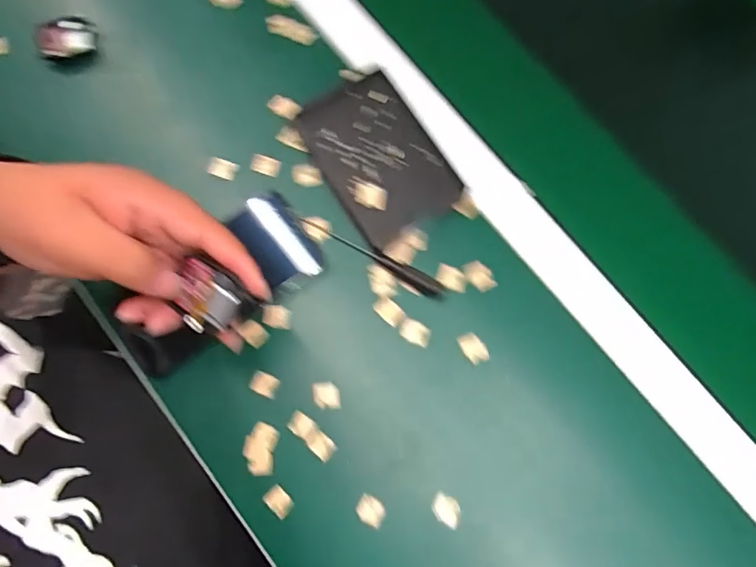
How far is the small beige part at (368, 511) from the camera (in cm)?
35.7
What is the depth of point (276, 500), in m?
0.36
